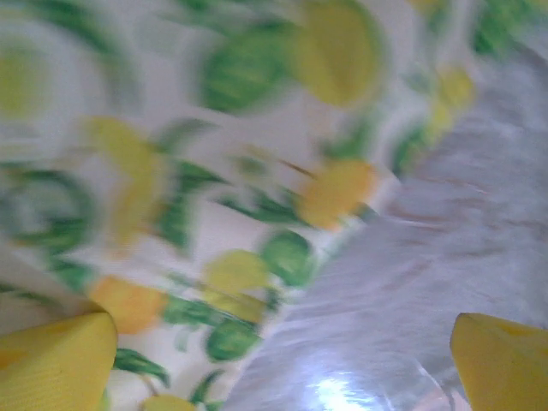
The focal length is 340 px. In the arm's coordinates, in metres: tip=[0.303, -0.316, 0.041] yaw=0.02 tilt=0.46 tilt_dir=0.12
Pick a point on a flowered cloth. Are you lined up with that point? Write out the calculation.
Flowered cloth: at (199, 147)
Going straight down, the gripper lands at: (253, 289)
Error right in the picture ≈ -0.013 m
Error up in the picture ≈ 0.049 m
Picture right, in the arm's axes = (cos(yaw), sin(yaw)) = (cos(0.02), sin(0.02)) = (1.000, 0.020)
Picture up, in the arm's axes = (-sin(yaw), cos(yaw)) = (-0.020, 1.000)
Move = error right × picture right + error up × picture up = -0.013 × (1.000, 0.020) + 0.049 × (-0.020, 1.000) = (-0.014, 0.049) m
New position = tip + move = (0.303, -0.316) + (-0.014, 0.049) = (0.289, -0.267) m
Distance to move = √((-0.014)² + 0.049²) = 0.051 m
Lined up (within 0.02 m)? 0.051 ≥ 0.02, so no
